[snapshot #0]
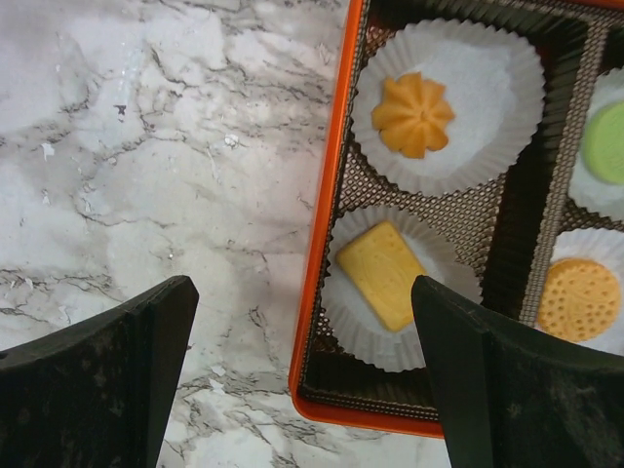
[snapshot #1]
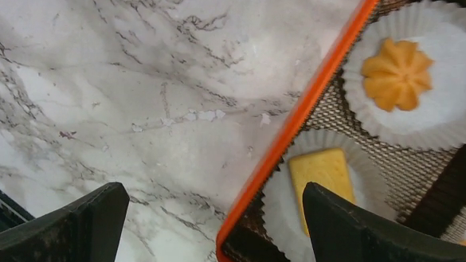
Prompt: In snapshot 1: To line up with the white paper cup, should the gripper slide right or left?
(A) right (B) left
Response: A

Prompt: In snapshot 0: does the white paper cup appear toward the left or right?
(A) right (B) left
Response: A

